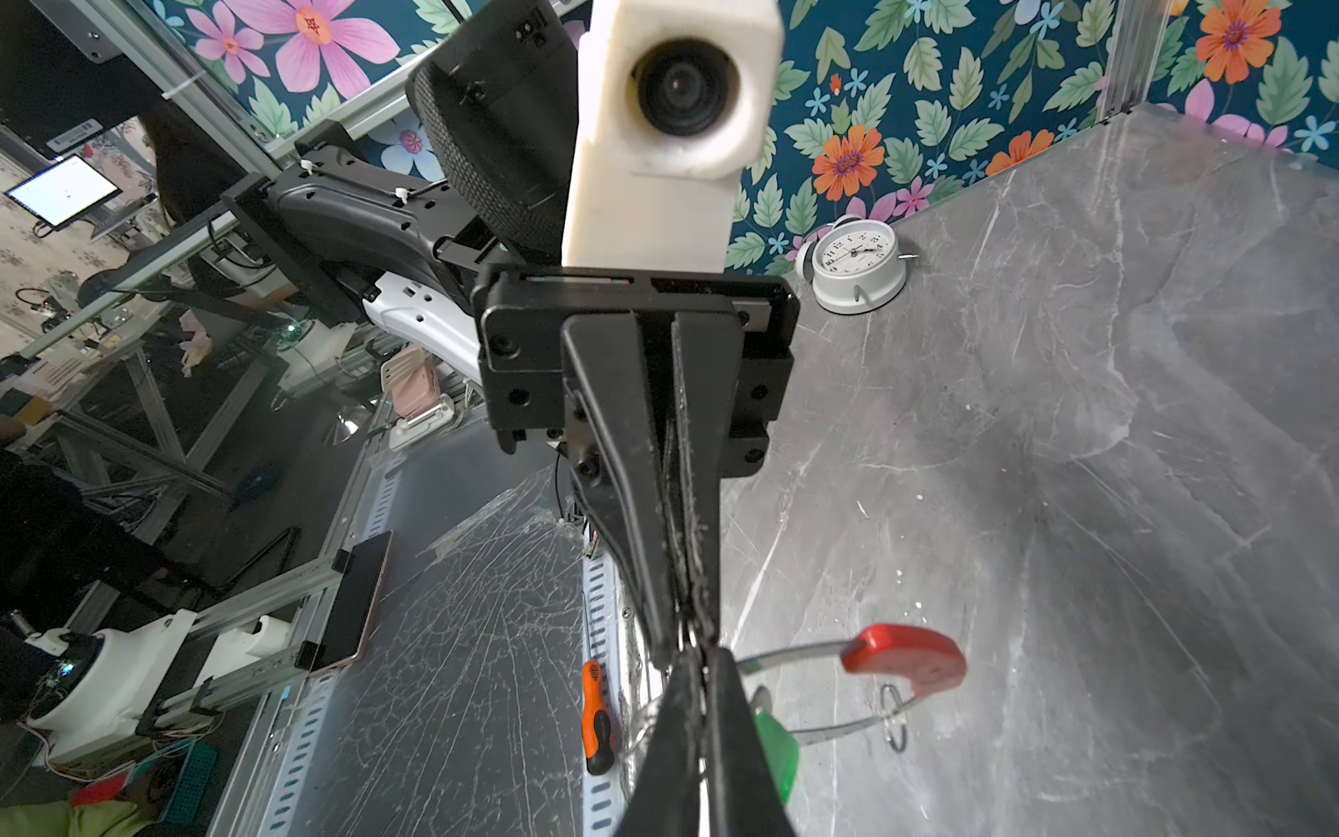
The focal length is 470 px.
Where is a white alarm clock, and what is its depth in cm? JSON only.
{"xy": [853, 266], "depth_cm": 58.0}
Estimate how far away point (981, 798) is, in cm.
30.2
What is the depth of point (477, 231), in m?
0.263
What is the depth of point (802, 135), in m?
0.638
